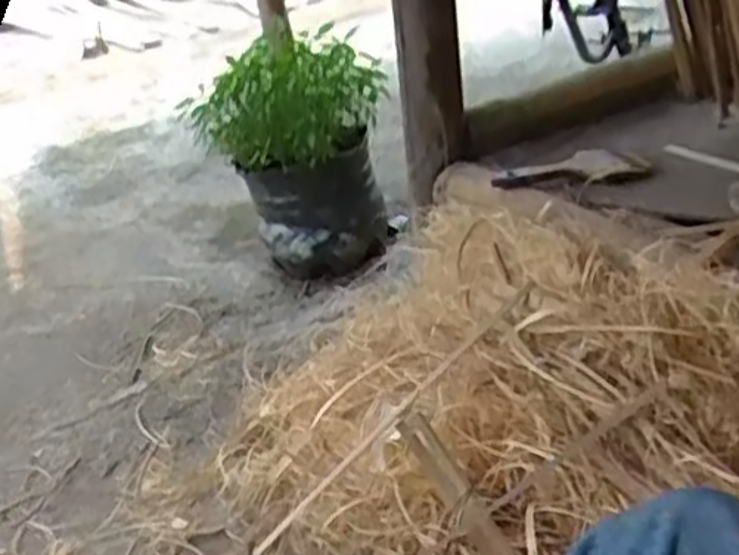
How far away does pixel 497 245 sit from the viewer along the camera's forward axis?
1.049 m

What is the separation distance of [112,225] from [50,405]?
0.605 metres

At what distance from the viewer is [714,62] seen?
1.184 meters

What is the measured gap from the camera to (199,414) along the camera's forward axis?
1188mm

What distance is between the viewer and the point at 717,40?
3.698 ft

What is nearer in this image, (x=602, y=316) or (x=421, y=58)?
(x=602, y=316)

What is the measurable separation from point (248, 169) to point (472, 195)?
0.389 m

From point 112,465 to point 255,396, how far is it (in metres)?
0.194

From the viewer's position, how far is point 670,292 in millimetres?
868

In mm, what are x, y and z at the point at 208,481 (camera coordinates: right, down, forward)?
(-189, 241, 1071)

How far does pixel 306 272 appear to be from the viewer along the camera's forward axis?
1574 mm

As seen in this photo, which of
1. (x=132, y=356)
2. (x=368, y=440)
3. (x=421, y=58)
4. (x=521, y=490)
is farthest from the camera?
(x=132, y=356)

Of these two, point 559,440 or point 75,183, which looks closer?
point 559,440

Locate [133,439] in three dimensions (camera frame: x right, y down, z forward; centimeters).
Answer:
(-30.0, 20.5, 115.6)

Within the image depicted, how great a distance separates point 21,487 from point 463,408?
0.578m

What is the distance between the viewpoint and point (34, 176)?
2.310 metres

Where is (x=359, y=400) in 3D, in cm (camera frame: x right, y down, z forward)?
(-1.2, 14.1, 104.2)

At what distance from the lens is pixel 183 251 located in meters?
1.777

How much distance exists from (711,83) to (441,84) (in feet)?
1.250

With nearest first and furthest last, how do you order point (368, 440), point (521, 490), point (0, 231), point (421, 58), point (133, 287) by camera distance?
point (521, 490) → point (368, 440) → point (421, 58) → point (133, 287) → point (0, 231)

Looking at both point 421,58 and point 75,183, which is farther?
point 75,183

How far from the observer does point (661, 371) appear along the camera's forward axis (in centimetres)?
79.8

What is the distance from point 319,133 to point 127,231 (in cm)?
64.2
